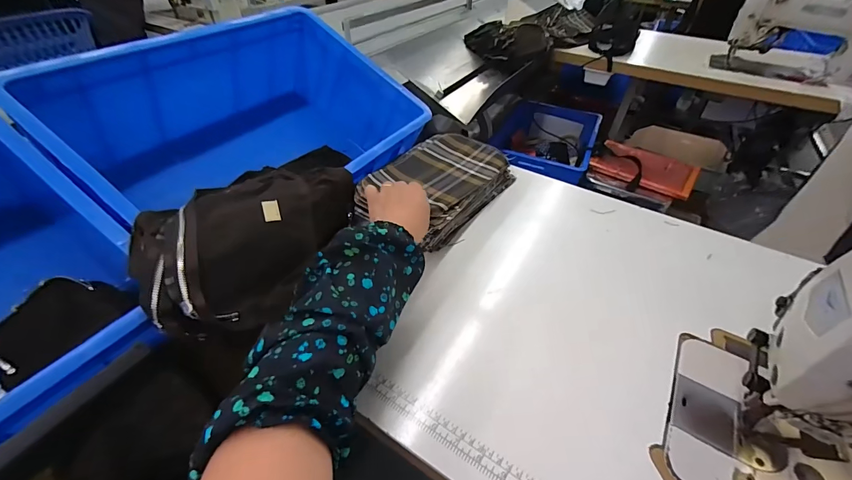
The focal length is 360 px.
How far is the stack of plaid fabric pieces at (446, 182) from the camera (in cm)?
60.4
